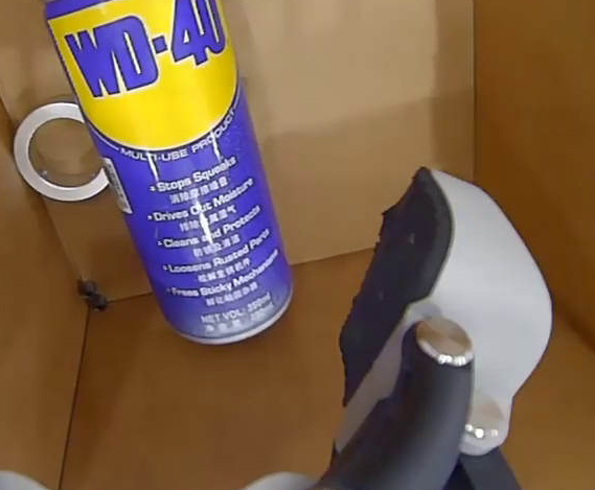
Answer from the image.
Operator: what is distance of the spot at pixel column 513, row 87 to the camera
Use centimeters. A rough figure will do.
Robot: Roughly 23 centimeters.
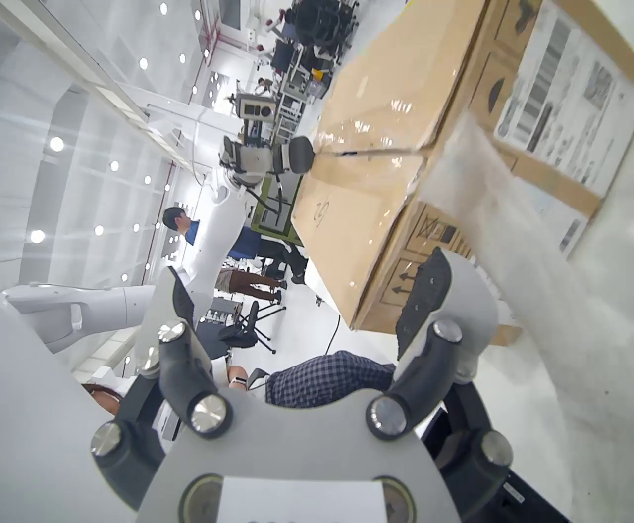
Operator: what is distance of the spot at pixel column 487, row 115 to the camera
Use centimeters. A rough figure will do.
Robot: Roughly 12 centimeters.
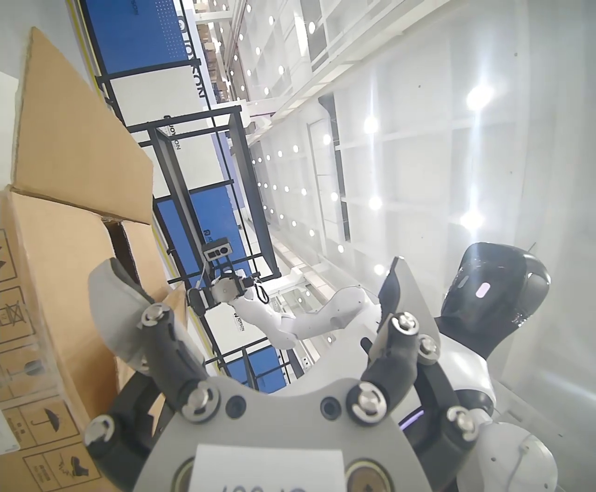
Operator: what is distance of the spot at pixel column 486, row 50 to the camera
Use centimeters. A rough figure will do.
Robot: Roughly 269 centimeters.
